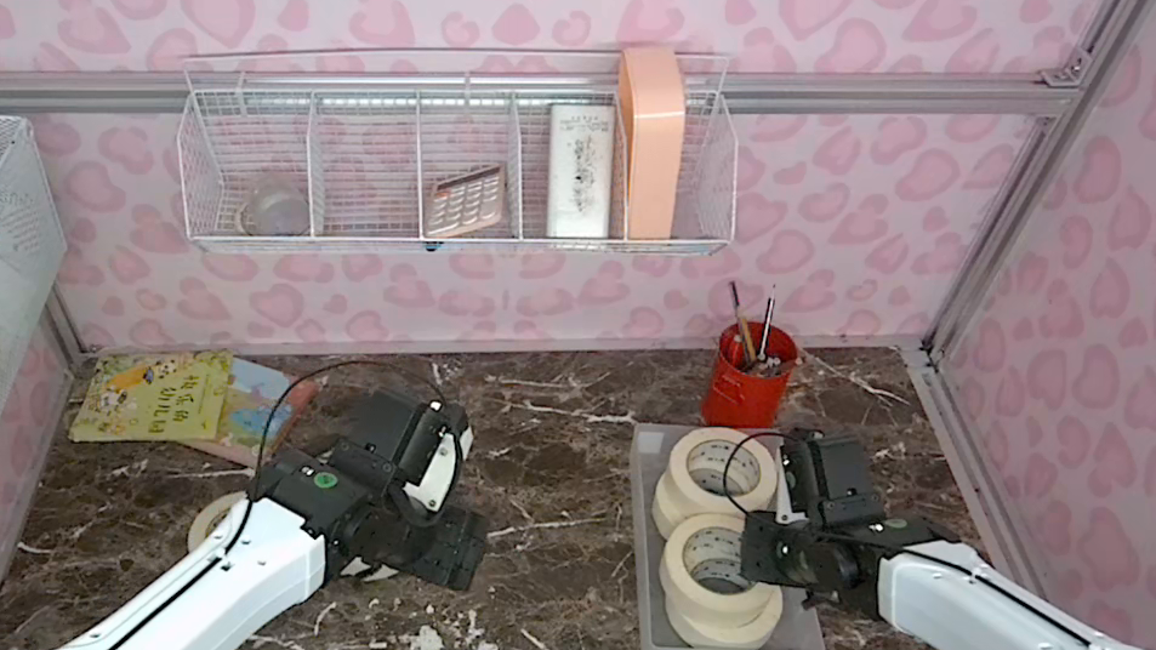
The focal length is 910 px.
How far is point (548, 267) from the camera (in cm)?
118.0
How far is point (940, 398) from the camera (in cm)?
121.1
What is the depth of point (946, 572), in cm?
60.3
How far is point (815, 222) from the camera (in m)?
1.130
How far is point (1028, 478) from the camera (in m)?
1.109
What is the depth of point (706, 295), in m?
1.220
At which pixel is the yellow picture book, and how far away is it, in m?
(134, 397), 1.179 m
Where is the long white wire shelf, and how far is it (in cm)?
(544, 152), 95.6 cm
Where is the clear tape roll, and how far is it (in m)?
(278, 204), 0.946 m
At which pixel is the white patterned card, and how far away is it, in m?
(579, 135), 0.937 m
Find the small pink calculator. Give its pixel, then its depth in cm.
(466, 203), 96.2 cm
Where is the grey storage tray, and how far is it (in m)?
(796, 644), 0.952 m
